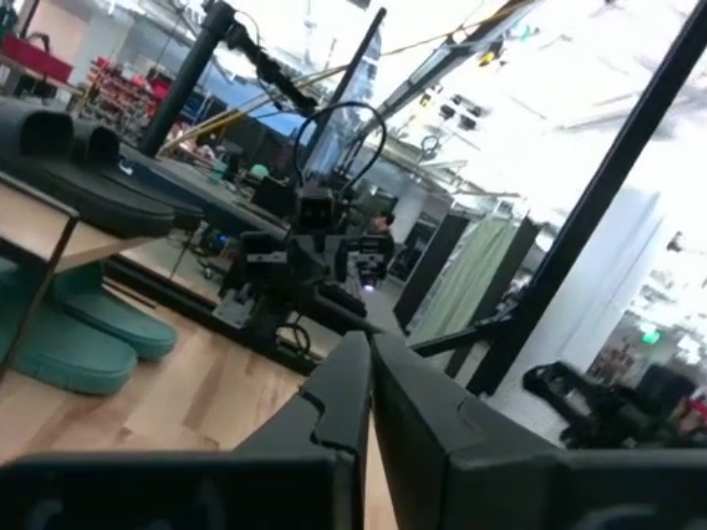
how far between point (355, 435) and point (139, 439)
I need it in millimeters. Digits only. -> 333
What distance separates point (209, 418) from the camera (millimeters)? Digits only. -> 401
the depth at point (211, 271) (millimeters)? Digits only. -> 720
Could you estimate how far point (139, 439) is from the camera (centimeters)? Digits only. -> 33.6
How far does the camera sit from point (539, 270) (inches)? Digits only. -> 28.4
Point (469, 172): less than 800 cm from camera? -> Yes.
